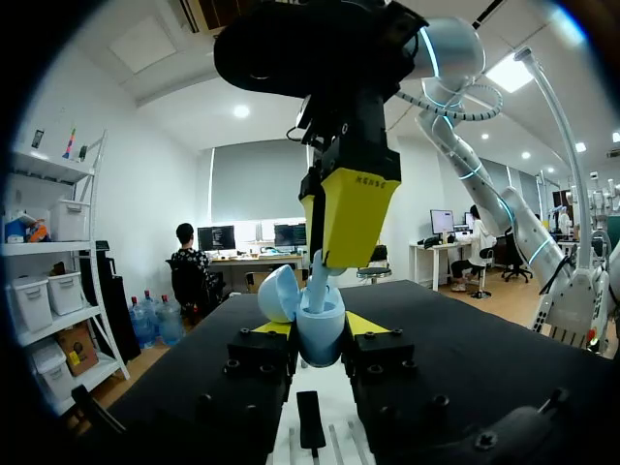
| depth of the earbud case at [318, 341] (centimetres) | 8 |
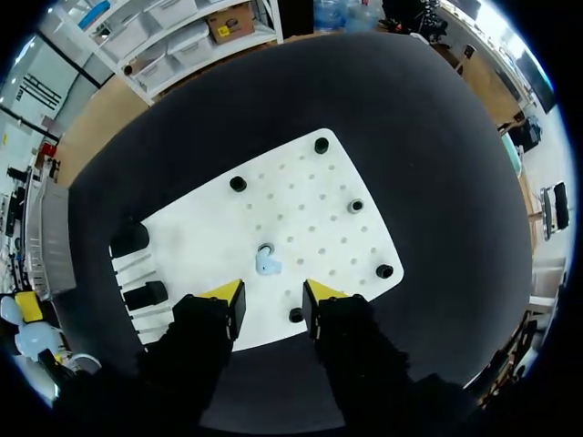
| depth of the pale blue earbud at [267, 265] (centimetres) | 12 |
